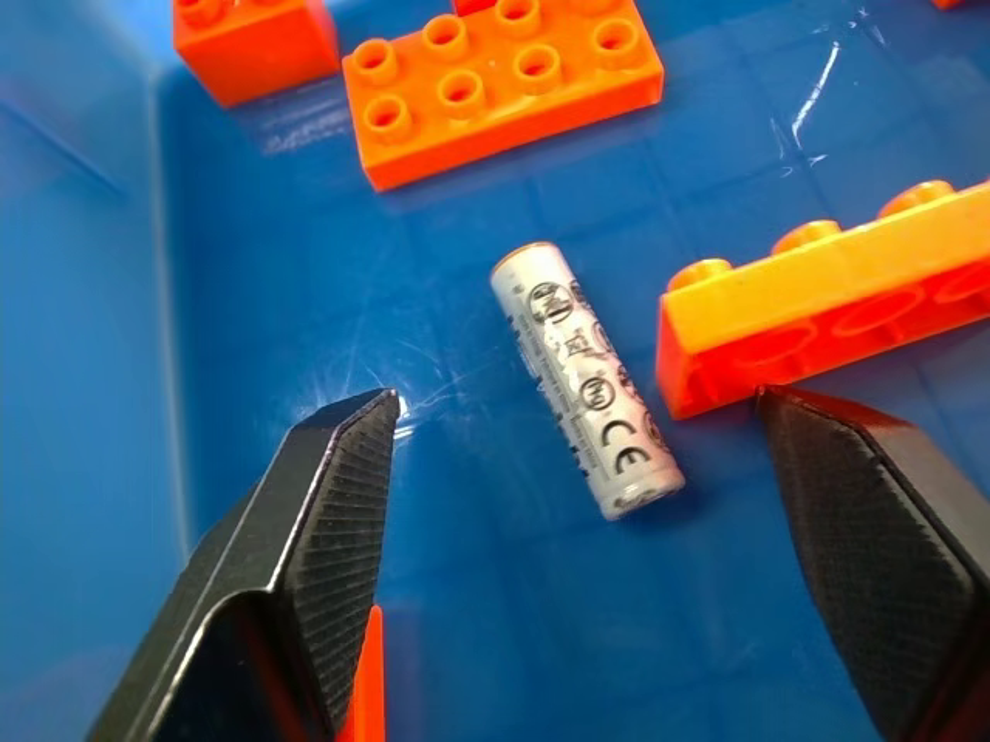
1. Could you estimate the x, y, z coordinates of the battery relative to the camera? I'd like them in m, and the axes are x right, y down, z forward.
(0.022, 0.014, 0.098)
